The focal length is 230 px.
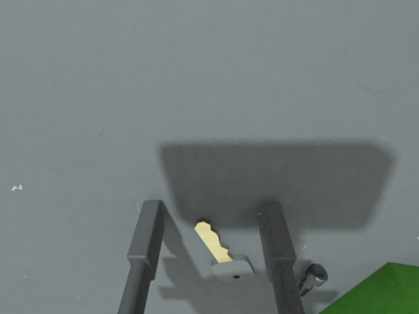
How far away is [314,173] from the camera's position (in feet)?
0.269

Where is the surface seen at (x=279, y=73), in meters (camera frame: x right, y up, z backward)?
(0.019, 0.023, -0.061)

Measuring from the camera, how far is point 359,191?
87 mm

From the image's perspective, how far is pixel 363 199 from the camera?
0.089m

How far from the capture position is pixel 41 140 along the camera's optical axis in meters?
0.077

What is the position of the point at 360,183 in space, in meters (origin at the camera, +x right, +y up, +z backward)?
(0.056, -0.010, -0.084)

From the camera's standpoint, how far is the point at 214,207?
0.095m

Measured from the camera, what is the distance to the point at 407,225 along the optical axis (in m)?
0.098

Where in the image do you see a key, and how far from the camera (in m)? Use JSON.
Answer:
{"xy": [224, 259], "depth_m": 0.115}

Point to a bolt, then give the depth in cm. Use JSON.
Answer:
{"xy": [312, 279], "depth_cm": 11.4}

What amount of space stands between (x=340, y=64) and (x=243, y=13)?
29mm

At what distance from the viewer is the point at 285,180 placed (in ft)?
0.278

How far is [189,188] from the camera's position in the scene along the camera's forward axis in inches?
3.49
